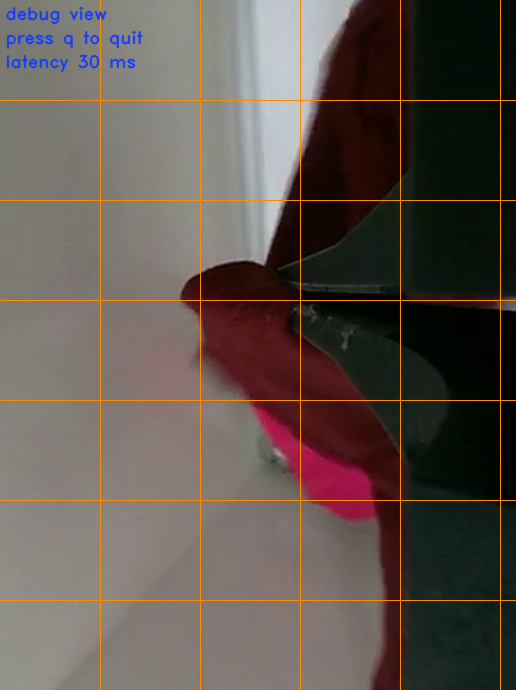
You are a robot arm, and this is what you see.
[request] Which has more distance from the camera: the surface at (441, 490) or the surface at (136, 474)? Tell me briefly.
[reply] Probably the surface at (136, 474).
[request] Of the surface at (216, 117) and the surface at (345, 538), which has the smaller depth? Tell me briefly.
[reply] The surface at (216, 117) is in front.
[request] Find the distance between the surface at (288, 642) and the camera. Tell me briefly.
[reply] I'd say 91.3 centimeters.
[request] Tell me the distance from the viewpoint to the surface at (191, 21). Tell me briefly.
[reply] The depth is 67.6 centimeters.
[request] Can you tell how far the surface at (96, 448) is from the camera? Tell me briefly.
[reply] That's 77.0 centimeters.
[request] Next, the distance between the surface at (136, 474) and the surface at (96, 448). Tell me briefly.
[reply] Best guess: 9.8 centimeters.
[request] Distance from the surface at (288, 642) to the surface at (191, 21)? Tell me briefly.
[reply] Estimated: 76.6 centimeters.
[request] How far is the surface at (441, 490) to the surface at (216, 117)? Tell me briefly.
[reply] Looks like 78.2 centimeters.
